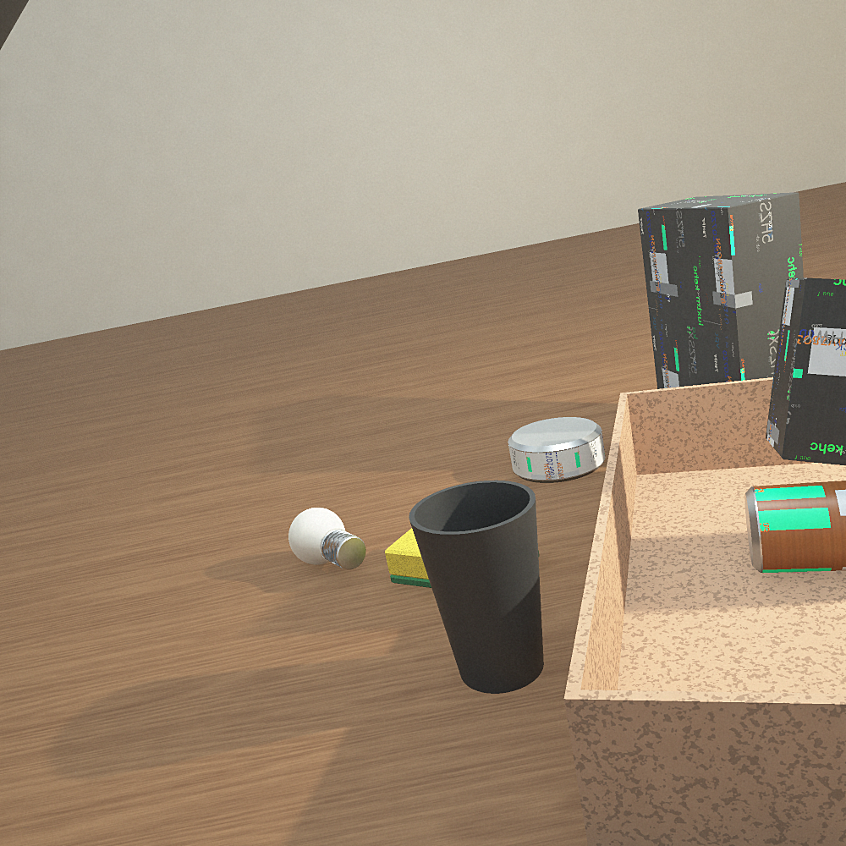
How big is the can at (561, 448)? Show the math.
Physical span ≈ 8.1 cm
Opposite edges: (511, 456), (602, 443)
Span in the image = √((602 - 511)² + (456 - 443)²) = 92 px
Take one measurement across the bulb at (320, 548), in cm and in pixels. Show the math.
Physical span ≈ 4.1 cm
Opposite edges: (307, 562), (343, 526)
Span in the image = √((343 - 307)² + (562 - 526)²) = 51 px
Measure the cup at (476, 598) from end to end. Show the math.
Physical span ≈ 11.5 cm
Opposite edges: (471, 482), (481, 691)
Span in the image = √((481 - 471)² + (691 - 482)²) = 209 px
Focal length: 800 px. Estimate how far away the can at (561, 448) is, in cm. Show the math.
Distance from the camera = focal length × physical span / span in the image = 800 × 8.1 / 92 = 70.4 cm
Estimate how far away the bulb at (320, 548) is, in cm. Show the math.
Distance from the camera = focal length × physical span / span in the image = 800 × 4.1 / 51 = 64.3 cm
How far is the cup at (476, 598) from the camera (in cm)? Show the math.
Distance from the camera = focal length × physical span / span in the image = 800 × 11.5 / 209 = 44.0 cm
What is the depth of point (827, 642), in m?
0.419
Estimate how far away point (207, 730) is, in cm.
45.4
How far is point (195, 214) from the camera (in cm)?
271.6
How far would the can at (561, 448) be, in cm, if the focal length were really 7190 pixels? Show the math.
Distance from the camera = focal length × physical span / span in the image = 7190 × 8.1 / 92 = 633.0 cm
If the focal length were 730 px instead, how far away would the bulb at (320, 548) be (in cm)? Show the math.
Distance from the camera = focal length × physical span / span in the image = 730 × 4.1 / 51 = 58.7 cm
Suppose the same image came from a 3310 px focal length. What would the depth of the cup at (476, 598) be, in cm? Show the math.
Distance from the camera = focal length × physical span / span in the image = 3310 × 11.5 / 209 = 182.1 cm
